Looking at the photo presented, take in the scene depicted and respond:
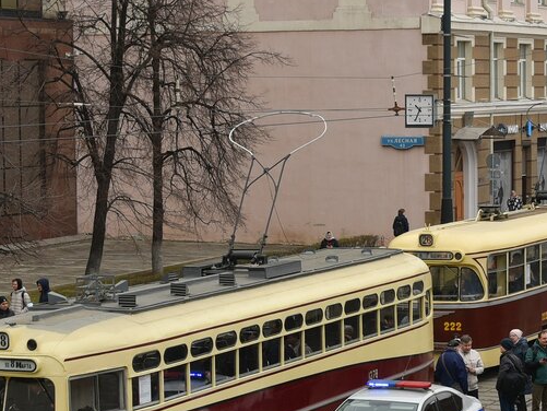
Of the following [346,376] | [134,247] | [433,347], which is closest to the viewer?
[346,376]

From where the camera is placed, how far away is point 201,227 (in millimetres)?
56976

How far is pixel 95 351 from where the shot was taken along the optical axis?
19234mm

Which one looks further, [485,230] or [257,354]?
[485,230]

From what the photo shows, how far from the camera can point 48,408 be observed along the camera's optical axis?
62.1ft

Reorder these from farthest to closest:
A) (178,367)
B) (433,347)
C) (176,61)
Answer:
(176,61)
(433,347)
(178,367)

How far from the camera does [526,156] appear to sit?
60.3 meters

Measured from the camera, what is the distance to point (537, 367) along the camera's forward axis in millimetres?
25450

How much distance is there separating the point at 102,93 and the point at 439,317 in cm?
1596

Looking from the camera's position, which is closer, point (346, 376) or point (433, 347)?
point (346, 376)

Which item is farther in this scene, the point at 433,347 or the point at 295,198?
the point at 295,198

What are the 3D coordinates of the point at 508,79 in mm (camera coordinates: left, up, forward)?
(-8566, 4622, 58145)

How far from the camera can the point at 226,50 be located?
146ft

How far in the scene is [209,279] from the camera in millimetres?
23336

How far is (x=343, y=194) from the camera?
54453 mm

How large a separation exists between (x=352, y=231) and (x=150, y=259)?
698cm

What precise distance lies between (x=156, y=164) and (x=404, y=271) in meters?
17.8

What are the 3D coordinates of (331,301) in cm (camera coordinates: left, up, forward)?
(-87, -144, 2415)

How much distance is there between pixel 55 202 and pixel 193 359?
3627cm

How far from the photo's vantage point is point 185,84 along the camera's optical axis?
43734 mm

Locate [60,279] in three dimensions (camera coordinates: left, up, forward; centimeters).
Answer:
(592, -207, 4535)

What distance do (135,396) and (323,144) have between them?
116 feet

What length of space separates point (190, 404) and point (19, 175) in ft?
108
